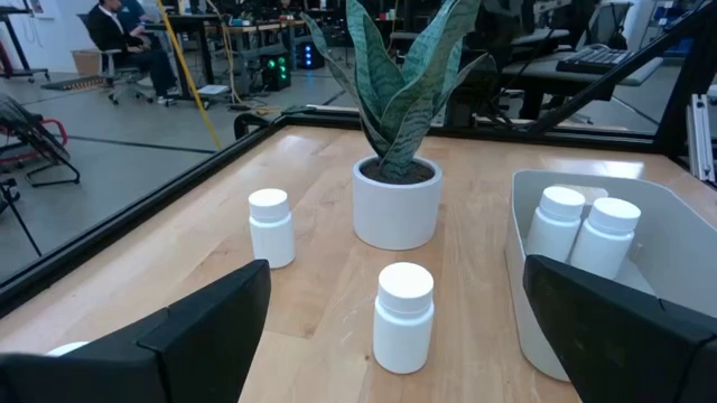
Along the camera's viewing axis, the spot at column 62, row 81 is 4.430m out.
The z-distance from the camera to the spot at column 511, row 364 is 0.262m.
Behind the spot at column 191, row 358, at a greater camera distance, sits the spot at column 219, row 125, by 3.436m.
